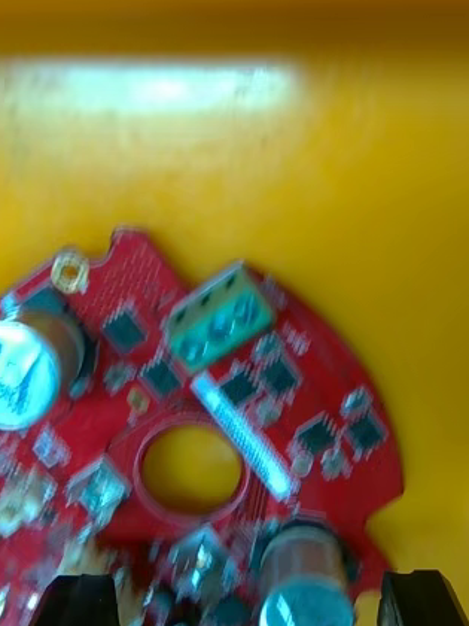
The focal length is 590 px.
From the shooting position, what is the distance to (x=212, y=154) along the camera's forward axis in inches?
3.93

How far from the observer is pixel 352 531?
113 mm

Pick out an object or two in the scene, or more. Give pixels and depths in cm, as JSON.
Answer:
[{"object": "circuit board", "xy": [328, 434], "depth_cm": 10.8}]

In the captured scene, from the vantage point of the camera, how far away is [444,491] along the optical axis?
11.2 cm

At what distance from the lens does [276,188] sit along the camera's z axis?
0.100m

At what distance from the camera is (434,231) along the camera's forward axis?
0.098 metres

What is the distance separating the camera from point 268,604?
100 millimetres

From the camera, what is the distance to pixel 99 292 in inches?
4.11

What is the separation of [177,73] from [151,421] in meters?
0.061

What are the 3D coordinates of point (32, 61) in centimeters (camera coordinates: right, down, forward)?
(-3.5, -4.3, 10.0)

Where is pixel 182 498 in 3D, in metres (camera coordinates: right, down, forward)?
(-0.011, 0.038, 0.119)

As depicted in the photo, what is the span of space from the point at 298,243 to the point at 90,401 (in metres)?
0.047

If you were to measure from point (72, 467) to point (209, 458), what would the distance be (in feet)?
0.085

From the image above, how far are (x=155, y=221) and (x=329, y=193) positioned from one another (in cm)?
3.1

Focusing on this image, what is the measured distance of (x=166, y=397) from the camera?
0.108 m
